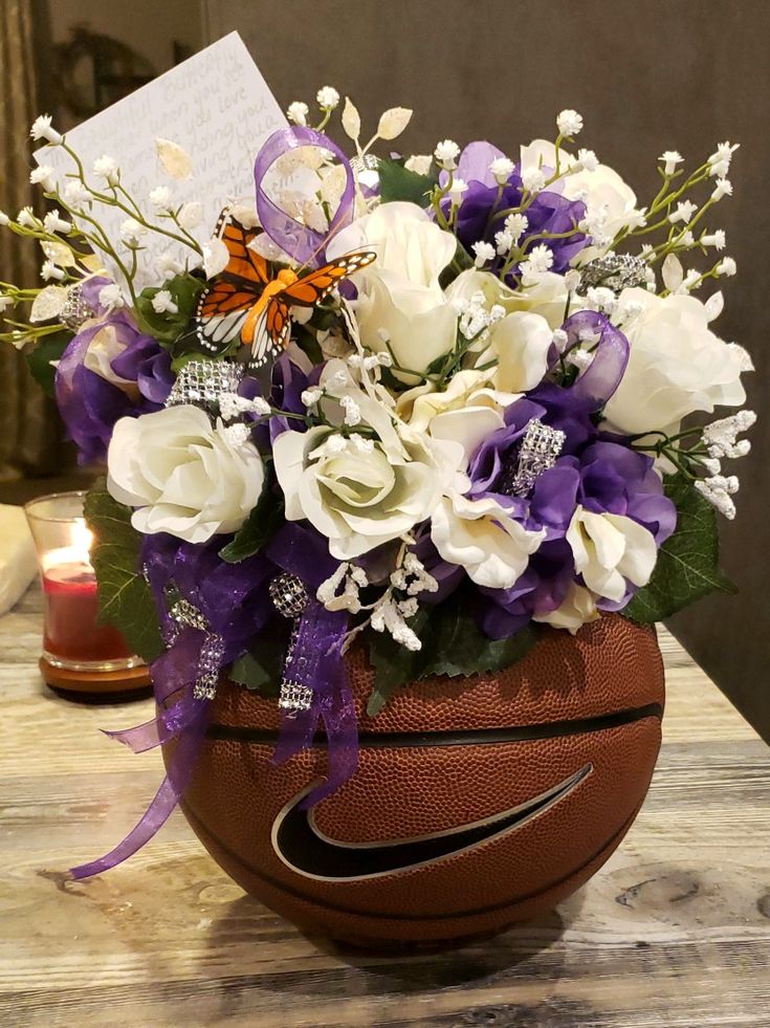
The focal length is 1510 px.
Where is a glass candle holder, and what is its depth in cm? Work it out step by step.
Location: (72, 591)
Opposite edges: (49, 495), (93, 673)
Apparent size = sqrt((93 - 49)**2 + (673 - 495)**2) = 183 px
Actual size ~ 12.4 cm
Depth = focal length * actual size / apparent size = 1510 * 12.4 / 183 = 102.3 cm
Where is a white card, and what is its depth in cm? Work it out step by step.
Location: (192, 121)
Opposite edges: (95, 213), (259, 74)
Apparent size = sqrt((259 - 95)**2 + (213 - 74)**2) = 215 px
Actual size ~ 10.1 cm
Depth = focal length * actual size / apparent size = 1510 * 10.1 / 215 = 70.9 cm
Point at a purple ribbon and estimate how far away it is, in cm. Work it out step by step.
Location: (237, 628)
Opposite edges: (99, 873), (300, 527)
Apparent size = sqrt((300 - 99)**2 + (873 - 527)**2) = 400 px
Actual size ~ 17.6 cm
Depth = focal length * actual size / apparent size = 1510 * 17.6 / 400 = 66.4 cm
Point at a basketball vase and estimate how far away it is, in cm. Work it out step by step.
Location: (442, 794)
Opposite edges: (216, 857), (656, 731)
Apparent size = sqrt((656 - 216)**2 + (857 - 731)**2) = 458 px
Actual size ~ 20.7 cm
Depth = focal length * actual size / apparent size = 1510 * 20.7 / 458 = 68.2 cm
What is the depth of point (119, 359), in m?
0.688
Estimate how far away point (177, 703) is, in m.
0.698
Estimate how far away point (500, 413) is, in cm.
64.0
